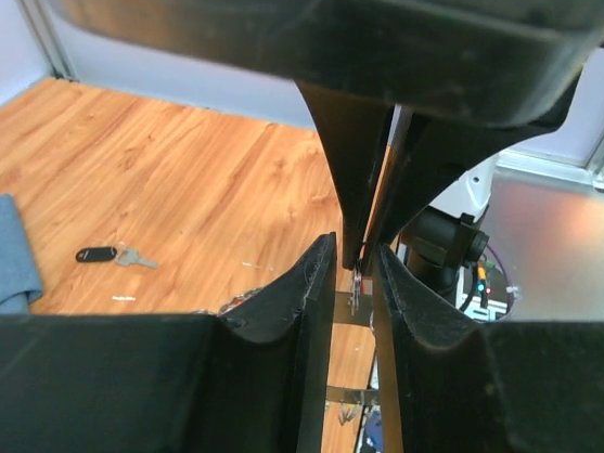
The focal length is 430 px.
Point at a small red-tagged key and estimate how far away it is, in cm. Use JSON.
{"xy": [90, 255], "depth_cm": 51.9}
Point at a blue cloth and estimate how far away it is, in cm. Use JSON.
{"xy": [20, 282], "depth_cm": 46.6}
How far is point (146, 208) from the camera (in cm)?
58.3
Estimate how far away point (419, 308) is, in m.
0.09
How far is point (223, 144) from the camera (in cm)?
69.1
